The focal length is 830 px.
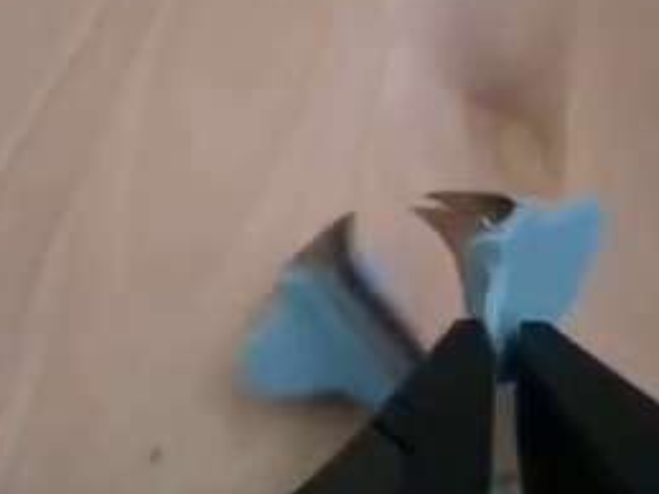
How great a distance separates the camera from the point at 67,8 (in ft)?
0.526

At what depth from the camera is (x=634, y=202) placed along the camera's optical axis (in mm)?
183

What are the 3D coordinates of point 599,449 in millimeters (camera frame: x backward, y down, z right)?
(-69, 17, 23)

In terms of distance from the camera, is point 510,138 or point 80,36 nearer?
point 80,36

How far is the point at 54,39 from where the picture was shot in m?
0.157

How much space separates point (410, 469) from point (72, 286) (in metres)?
0.087

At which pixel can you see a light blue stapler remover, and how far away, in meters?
(382, 314), 0.149 meters

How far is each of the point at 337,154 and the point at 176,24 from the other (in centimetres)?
4.1

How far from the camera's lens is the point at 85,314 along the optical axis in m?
0.137

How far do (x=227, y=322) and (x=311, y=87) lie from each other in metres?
0.054

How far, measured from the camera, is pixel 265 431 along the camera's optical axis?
13.8cm

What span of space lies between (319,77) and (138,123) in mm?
38

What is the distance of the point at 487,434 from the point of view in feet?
0.242

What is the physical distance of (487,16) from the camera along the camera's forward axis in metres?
0.194

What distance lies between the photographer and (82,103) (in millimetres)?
153

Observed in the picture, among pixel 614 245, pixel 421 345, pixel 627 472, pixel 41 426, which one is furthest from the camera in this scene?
pixel 614 245

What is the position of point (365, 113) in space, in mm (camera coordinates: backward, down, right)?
(-171, -28, 8)

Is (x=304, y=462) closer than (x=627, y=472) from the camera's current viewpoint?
No
